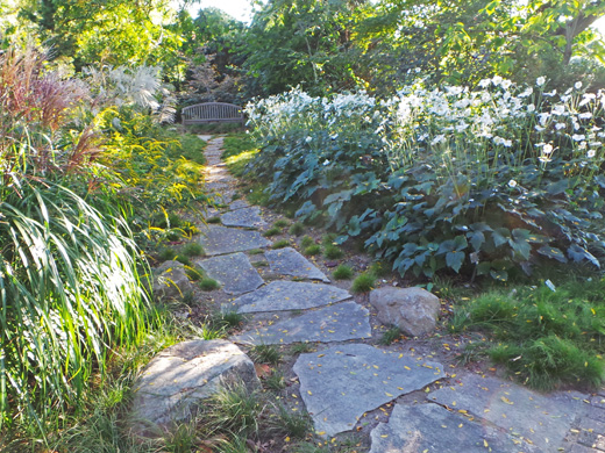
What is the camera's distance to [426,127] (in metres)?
4.22

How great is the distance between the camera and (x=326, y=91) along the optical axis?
9.85 metres

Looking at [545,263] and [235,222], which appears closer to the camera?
[545,263]

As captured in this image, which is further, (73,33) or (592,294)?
(73,33)

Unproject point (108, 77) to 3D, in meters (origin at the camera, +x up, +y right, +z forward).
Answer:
(1.79, -2.32, 5.47)

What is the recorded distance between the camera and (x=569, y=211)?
10.7 feet

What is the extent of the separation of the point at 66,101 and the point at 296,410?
66.8 inches

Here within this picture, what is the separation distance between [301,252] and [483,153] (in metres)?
1.63

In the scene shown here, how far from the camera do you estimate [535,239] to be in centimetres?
300

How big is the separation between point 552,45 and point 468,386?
4718 mm

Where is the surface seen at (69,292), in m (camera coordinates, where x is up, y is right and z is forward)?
(-0.25, -0.88, 1.73)

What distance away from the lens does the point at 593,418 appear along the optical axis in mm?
1912

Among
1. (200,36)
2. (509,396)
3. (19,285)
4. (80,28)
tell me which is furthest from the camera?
(200,36)

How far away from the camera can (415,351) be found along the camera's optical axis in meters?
2.43

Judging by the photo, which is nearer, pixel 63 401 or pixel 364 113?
pixel 63 401

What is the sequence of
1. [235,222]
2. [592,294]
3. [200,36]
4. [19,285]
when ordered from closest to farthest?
[19,285]
[592,294]
[235,222]
[200,36]

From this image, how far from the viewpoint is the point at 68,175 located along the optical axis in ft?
6.90

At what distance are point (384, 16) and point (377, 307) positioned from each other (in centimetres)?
669

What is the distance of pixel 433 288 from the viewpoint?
3.04m

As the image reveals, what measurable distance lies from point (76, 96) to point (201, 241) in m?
2.01

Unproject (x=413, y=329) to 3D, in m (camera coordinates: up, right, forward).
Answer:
(-0.57, 0.61, 2.58)

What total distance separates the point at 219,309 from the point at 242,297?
0.23 meters

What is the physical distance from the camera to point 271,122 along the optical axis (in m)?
7.12
